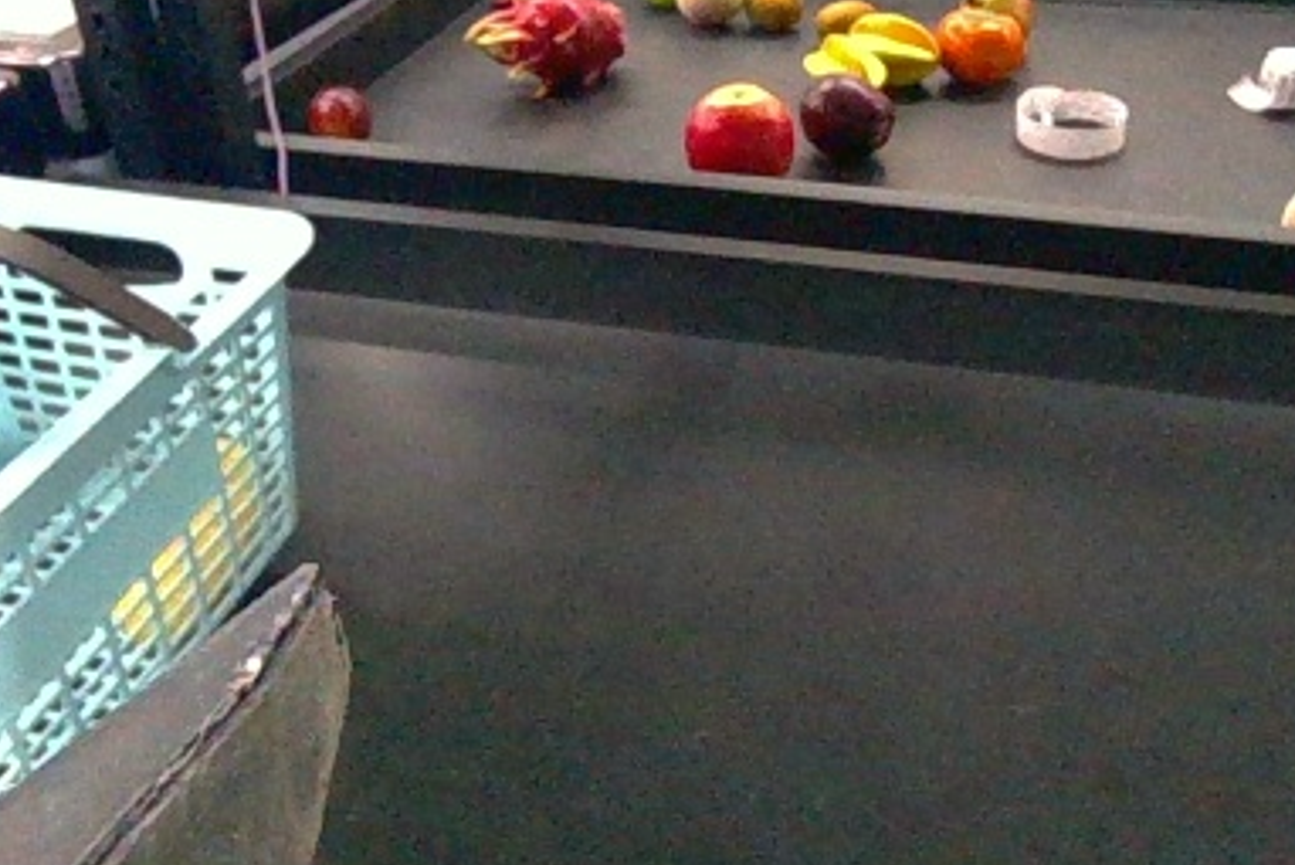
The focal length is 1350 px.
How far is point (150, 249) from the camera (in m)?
0.713
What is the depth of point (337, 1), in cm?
138.3
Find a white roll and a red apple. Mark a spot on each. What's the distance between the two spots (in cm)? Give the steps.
White roll: pixel (1072, 127), depth ≈ 122.8 cm
Red apple: pixel (740, 130), depth ≈ 114.4 cm
Offset in the image plane ≈ 30.1 cm
Depth offset = 122.8 − 114.4 = 8.4 cm
Total distance = √(offset in the image plane² + depth offset²) = √(30.1² + 8.4²) = 31.3 cm
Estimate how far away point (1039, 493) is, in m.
0.805
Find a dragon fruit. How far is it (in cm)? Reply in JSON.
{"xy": [561, 42], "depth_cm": 131.2}
